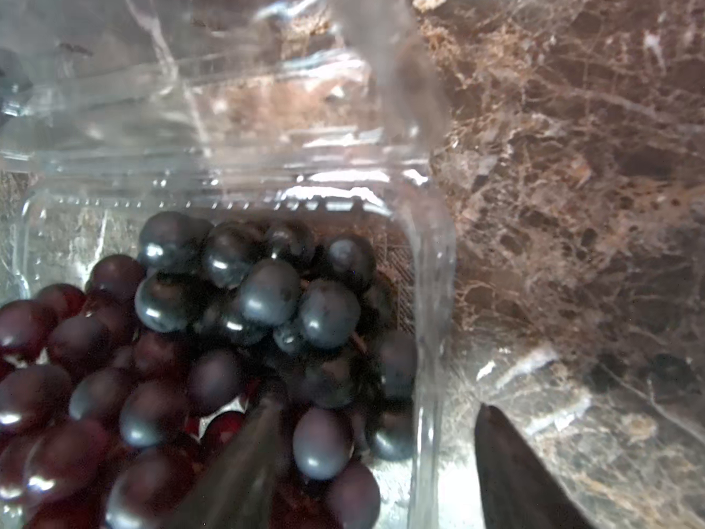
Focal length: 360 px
Do I correct left or right to get aligned with the container located at x=187, y=44? Tell me briefly. -> Hmm, left.
Give me the depth of the container located at x=187, y=44. Answer in a sentence. -> I'd say 7.4 inches.
For the tool to point directly at the container located at x=187, y=44, does it move up or down in the camera picture? Answer in a sentence. -> Head up to aim at the container located at x=187, y=44.
